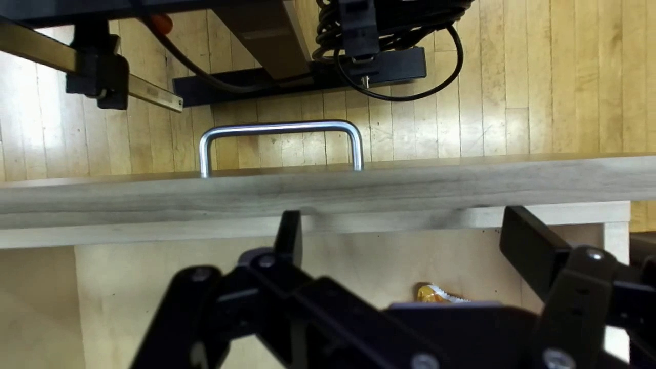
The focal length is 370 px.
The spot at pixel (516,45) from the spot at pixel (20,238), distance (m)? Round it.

around 1.05 m

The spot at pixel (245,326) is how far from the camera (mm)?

around 110 mm

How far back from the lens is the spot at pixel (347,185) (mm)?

around 173 mm

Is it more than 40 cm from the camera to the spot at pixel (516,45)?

yes

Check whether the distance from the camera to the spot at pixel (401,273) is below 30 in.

yes

